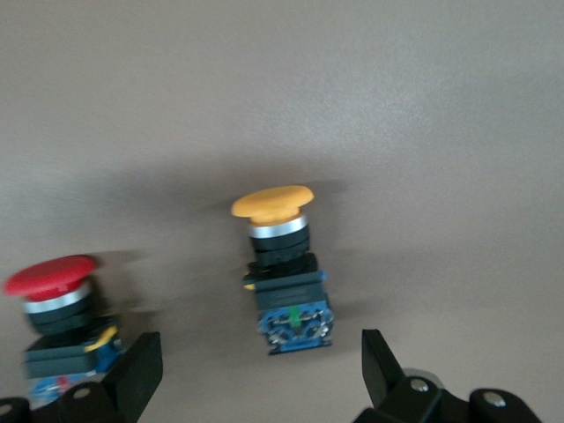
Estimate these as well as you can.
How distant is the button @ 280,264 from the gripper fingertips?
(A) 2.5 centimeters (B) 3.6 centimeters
B
